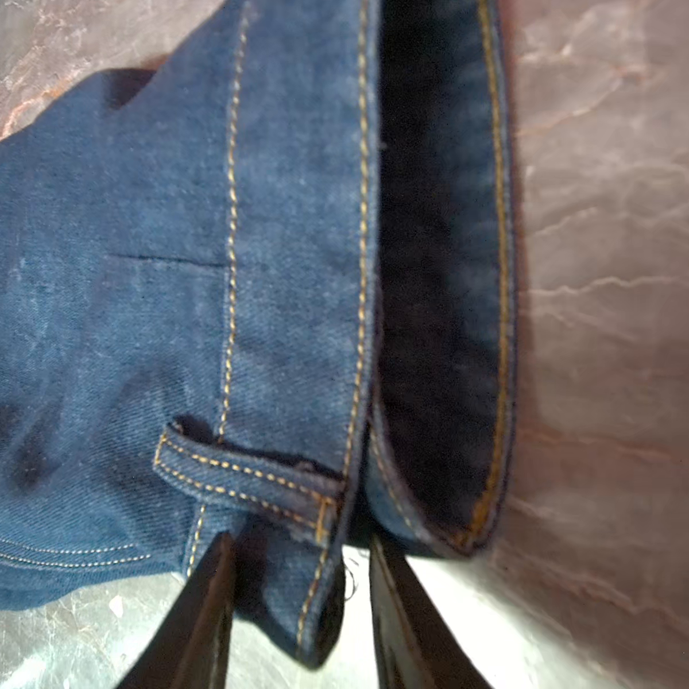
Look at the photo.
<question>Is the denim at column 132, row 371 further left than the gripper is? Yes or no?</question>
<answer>yes</answer>
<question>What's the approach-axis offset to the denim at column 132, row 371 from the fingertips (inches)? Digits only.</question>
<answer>1.9</answer>
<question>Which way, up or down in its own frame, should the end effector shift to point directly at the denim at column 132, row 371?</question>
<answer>up</answer>
